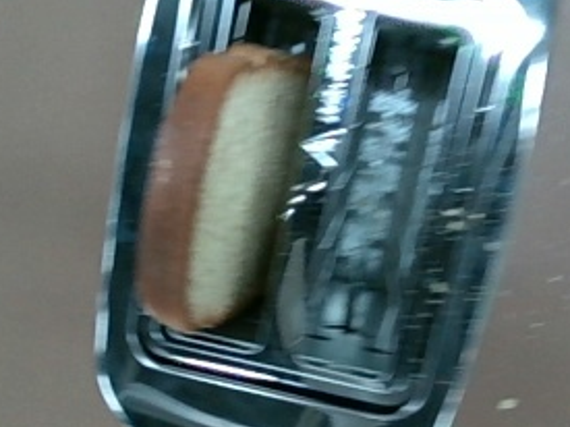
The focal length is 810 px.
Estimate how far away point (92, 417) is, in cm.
52.2
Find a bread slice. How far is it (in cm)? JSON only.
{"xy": [220, 166], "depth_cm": 27.3}
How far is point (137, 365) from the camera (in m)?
0.32
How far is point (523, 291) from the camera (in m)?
0.49
